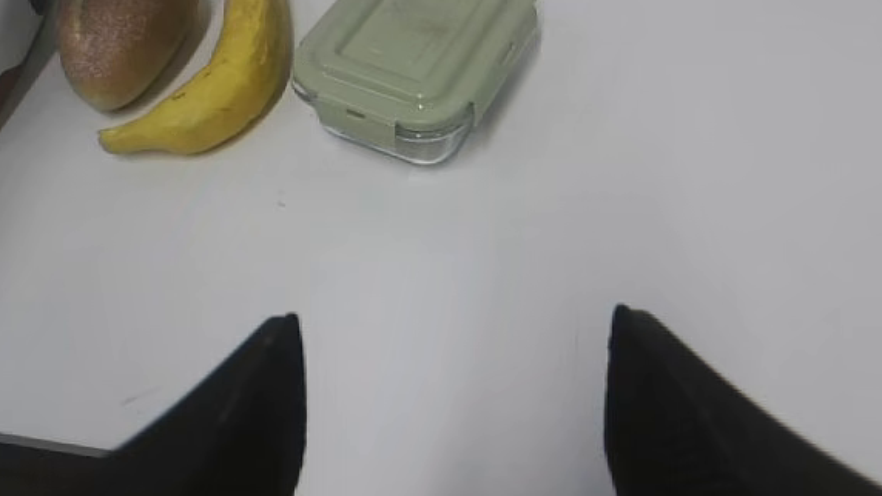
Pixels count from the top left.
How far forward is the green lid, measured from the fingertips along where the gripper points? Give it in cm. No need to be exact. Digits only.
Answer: 30
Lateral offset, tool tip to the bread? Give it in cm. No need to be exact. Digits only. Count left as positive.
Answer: 18
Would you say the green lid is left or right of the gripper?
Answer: left
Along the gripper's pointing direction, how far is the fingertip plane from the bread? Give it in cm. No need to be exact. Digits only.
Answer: 34
